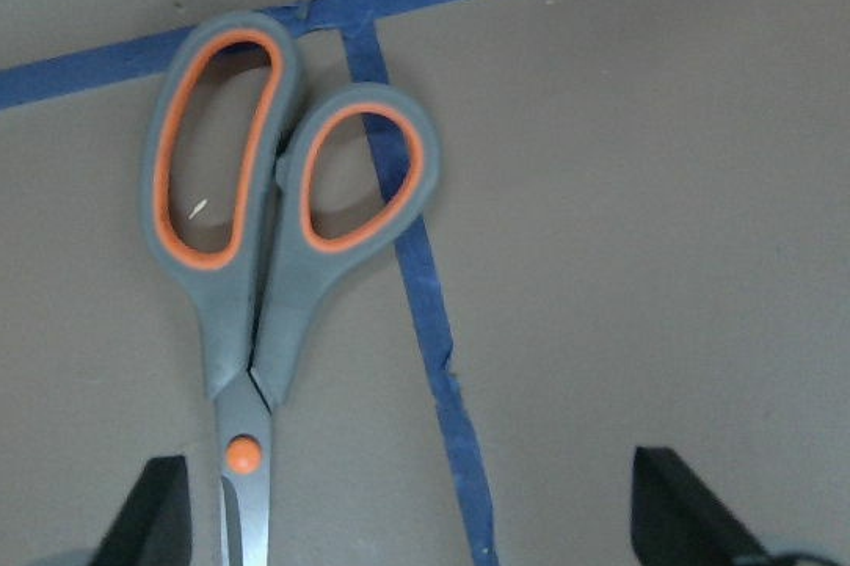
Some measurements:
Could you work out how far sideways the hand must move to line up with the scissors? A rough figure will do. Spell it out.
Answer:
Left thirty-nine millimetres.
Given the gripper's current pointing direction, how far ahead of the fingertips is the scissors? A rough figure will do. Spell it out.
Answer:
Forty-two millimetres.
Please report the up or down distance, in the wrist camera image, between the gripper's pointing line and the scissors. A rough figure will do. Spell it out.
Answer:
Up twenty millimetres.
